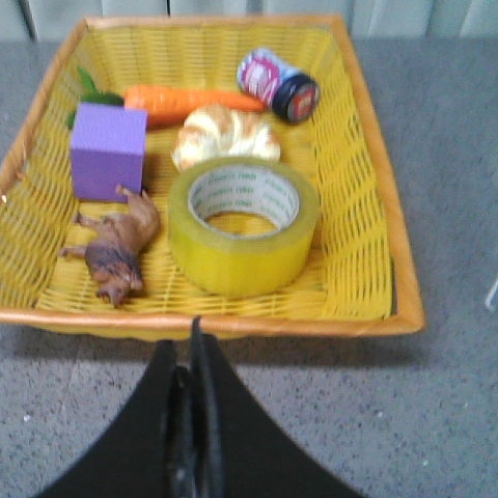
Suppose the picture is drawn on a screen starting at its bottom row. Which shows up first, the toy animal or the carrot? the toy animal
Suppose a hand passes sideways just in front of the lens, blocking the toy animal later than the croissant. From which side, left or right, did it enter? right
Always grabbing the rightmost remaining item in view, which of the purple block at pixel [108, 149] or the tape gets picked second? the purple block
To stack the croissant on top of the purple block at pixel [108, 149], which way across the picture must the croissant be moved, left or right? left
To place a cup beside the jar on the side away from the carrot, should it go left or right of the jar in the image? right
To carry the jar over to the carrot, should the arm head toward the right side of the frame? no
